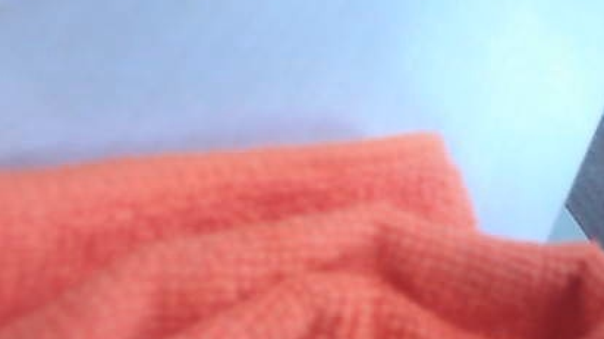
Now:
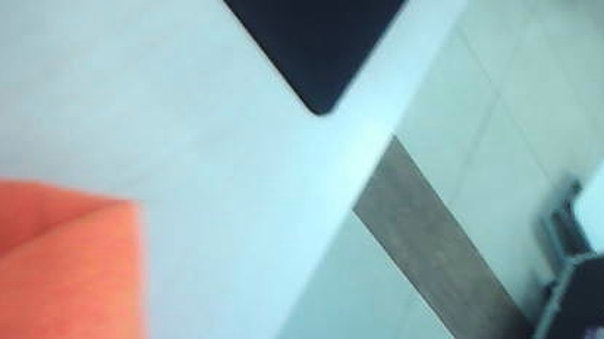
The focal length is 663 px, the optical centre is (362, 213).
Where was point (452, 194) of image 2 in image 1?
hidden
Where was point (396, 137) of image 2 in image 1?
hidden
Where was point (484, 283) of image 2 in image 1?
out of view
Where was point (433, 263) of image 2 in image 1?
hidden
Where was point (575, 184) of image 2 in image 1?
out of view
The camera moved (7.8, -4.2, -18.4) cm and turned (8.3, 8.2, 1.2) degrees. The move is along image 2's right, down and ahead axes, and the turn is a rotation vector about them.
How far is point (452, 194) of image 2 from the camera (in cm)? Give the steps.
Match in image 1: hidden, so can't triangulate
Estimated depth ≈ 208.8 cm
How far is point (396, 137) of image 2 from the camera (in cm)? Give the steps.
Match in image 1: hidden, so can't triangulate
Estimated depth ≈ 191.9 cm
